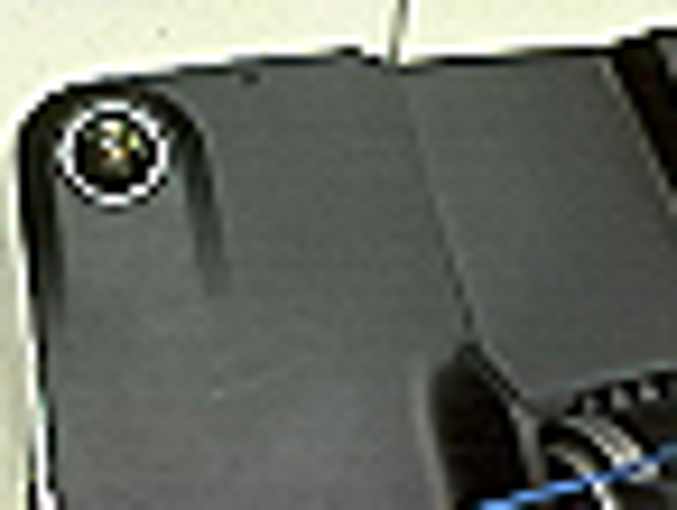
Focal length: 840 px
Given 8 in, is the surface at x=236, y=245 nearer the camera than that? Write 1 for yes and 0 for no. 0
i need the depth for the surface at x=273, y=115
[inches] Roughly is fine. 19 in
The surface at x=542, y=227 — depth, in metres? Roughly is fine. 0.52 m
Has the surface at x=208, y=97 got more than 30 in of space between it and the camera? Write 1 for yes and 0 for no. 0
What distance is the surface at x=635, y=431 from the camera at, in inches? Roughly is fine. 15 in
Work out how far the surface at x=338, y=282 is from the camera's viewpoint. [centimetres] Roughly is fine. 45 cm
